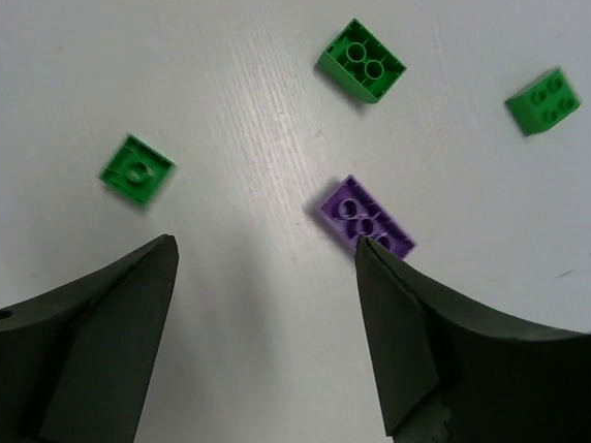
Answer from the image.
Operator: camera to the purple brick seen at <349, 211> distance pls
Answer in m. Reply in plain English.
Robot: The estimated depth of the purple brick seen at <349, 211> from the camera is 0.261 m.
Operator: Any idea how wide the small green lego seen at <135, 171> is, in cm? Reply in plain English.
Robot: The physical width of the small green lego seen at <135, 171> comes out to 3.2 cm.
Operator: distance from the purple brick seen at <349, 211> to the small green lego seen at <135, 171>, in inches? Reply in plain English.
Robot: Taking depth into account, the purple brick seen at <349, 211> and the small green lego seen at <135, 171> are 5.3 in apart.
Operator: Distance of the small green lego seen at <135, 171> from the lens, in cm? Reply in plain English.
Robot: Looking through the camera, the small green lego seen at <135, 171> is about 24.0 cm away.
